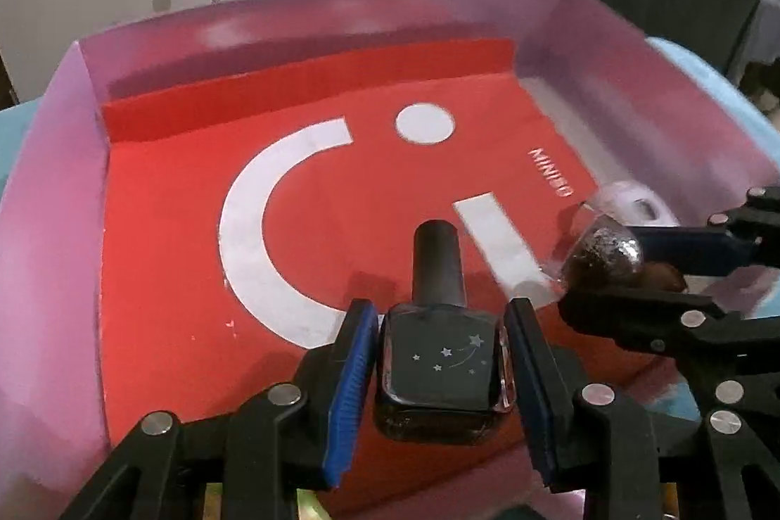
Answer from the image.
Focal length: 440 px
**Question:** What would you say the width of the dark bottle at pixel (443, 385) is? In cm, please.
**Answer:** 3.1

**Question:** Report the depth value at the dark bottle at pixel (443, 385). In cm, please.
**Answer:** 10.0

